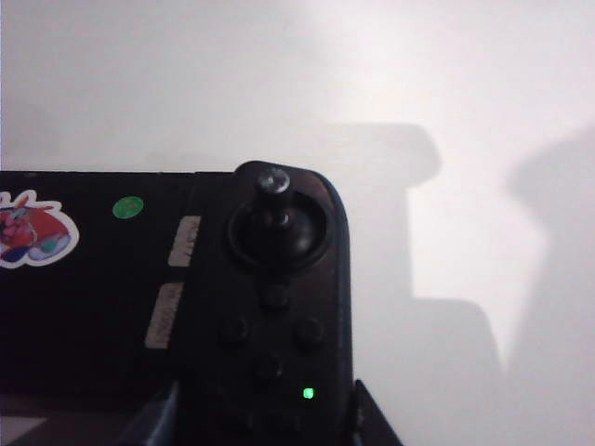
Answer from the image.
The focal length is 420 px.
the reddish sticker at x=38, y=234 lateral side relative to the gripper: left
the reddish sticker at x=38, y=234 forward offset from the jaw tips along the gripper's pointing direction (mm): 52
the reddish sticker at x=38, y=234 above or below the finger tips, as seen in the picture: above
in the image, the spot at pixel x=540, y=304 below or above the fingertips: above
